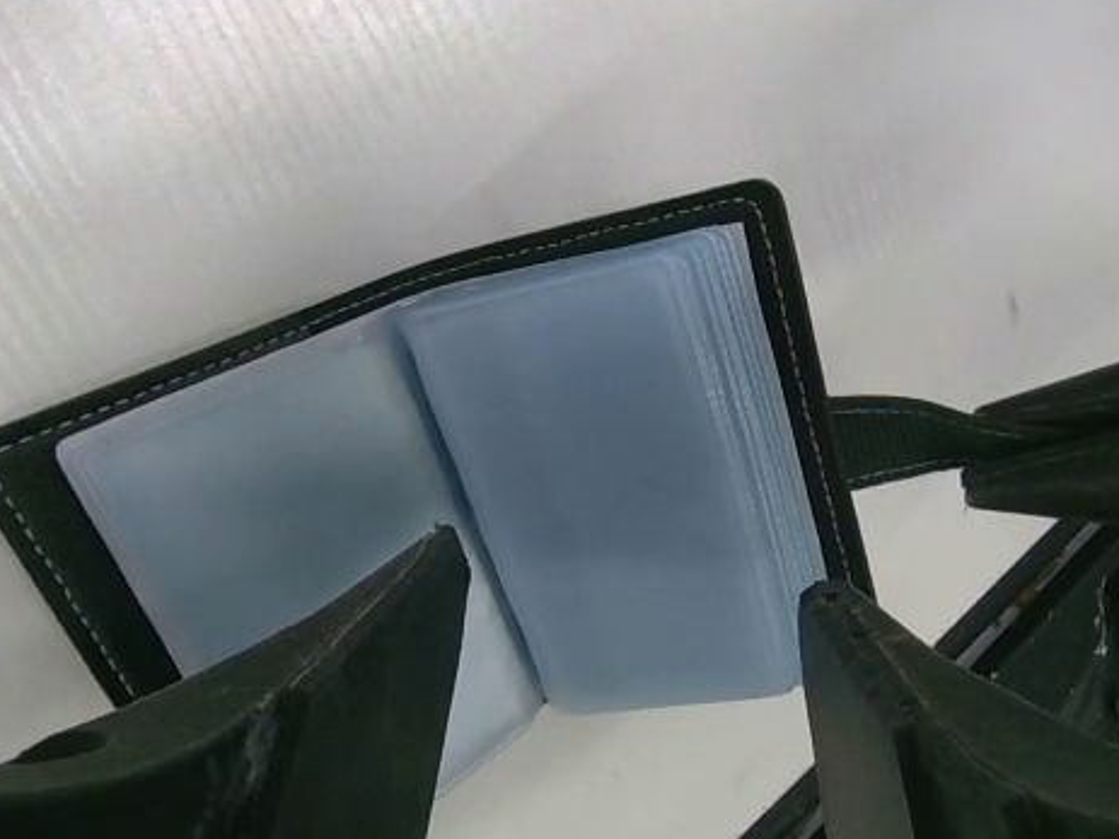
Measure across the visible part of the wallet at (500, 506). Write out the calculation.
Physical size: about 13.6 cm
Opposite edges: (65, 629), (828, 414)
Size in pixels = sqrt((828 - 65)^2 + (629 - 414)^2) = 793 px
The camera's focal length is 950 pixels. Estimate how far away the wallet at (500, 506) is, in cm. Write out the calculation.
Depth = focal length * physical size / size in pixels = 950 * 13.6 / 793 = 16.3 cm
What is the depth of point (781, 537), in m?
0.181
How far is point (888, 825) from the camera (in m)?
0.095
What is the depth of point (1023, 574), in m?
0.341
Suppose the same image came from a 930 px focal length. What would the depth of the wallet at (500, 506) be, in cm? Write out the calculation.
Depth = focal length * physical size / size in pixels = 930 * 13.6 / 793 = 15.9 cm
